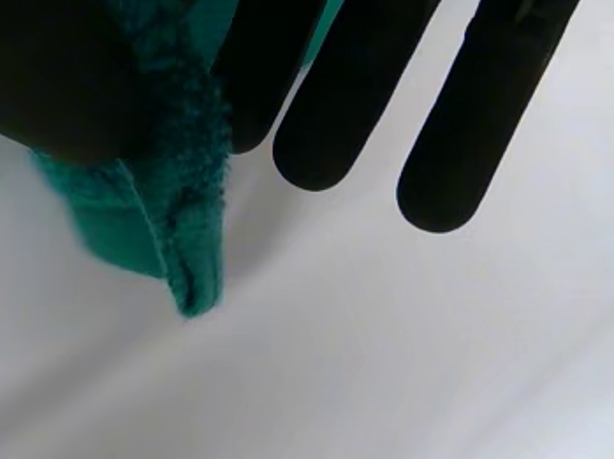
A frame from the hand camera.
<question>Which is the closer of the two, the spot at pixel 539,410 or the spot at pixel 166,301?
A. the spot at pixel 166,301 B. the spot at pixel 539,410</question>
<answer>A</answer>
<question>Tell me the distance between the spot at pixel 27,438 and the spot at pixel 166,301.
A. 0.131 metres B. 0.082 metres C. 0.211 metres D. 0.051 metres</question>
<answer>D</answer>
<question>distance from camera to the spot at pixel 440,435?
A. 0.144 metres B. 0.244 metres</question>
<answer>B</answer>
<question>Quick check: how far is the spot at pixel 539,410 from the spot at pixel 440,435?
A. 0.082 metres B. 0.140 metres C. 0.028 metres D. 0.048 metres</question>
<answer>D</answer>
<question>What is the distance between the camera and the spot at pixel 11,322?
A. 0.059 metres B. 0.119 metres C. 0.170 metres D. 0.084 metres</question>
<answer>C</answer>
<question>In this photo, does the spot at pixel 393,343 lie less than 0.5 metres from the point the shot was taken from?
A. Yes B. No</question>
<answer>A</answer>
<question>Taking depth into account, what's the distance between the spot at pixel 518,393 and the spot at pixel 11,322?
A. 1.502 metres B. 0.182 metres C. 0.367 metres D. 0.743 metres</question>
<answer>B</answer>
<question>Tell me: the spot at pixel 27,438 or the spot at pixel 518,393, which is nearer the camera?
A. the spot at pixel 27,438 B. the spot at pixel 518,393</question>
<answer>A</answer>
